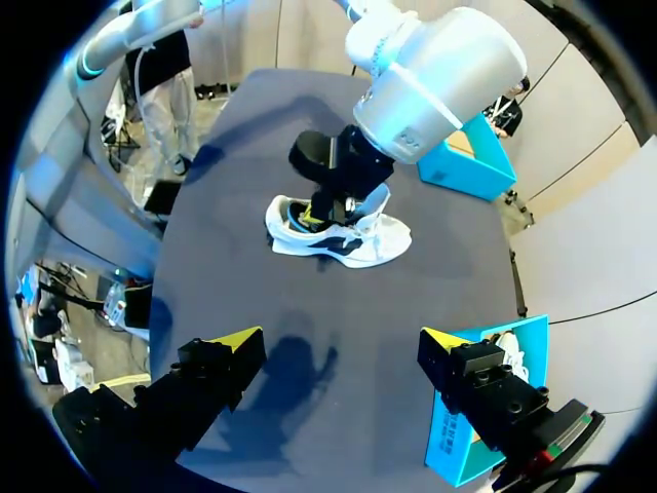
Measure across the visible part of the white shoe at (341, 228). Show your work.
Actual size ≈ 26.2 cm
Endpoints: (271, 237), (402, 222)
Apparent size = √((402 − 271)² + (237 − 222)²) = 132 px
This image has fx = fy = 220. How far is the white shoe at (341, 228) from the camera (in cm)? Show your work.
Depth = focal length × actual size ÷ apparent size = 220 × 26.2 ÷ 132 = 43.7 cm
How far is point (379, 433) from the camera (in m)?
0.336
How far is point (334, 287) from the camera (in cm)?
42.4
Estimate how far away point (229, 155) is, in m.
0.476
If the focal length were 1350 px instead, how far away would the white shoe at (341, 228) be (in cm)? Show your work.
Depth = focal length × actual size ÷ apparent size = 1350 × 26.2 ÷ 132 = 268.0 cm
